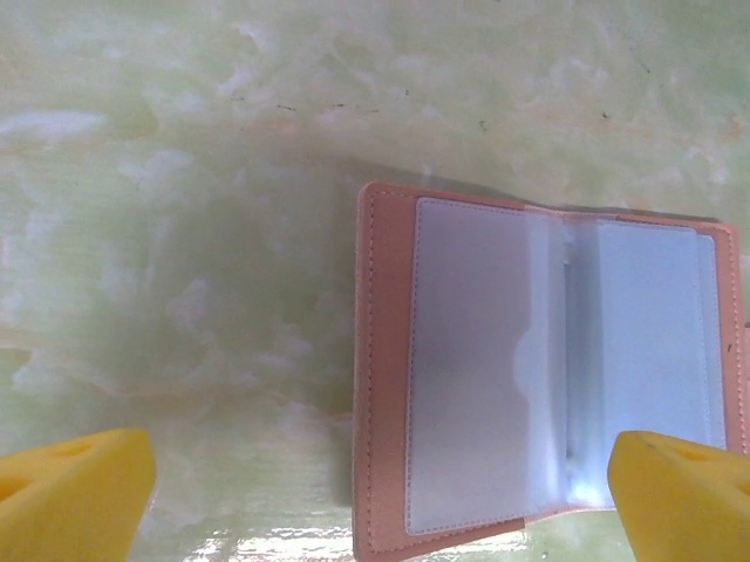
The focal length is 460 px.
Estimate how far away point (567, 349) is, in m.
0.154
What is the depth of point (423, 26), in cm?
15.7
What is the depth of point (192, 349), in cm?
13.1
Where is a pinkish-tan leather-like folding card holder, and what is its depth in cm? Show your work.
Location: (527, 333)
Edge pixels: (550, 210), (550, 514)
Size in the image = 514 - 210 = 304 px
Real size ≈ 10.2 cm
Distance from the camera = focal length × real size / size in the image = 460 × 10.2 / 304 = 15.4 cm
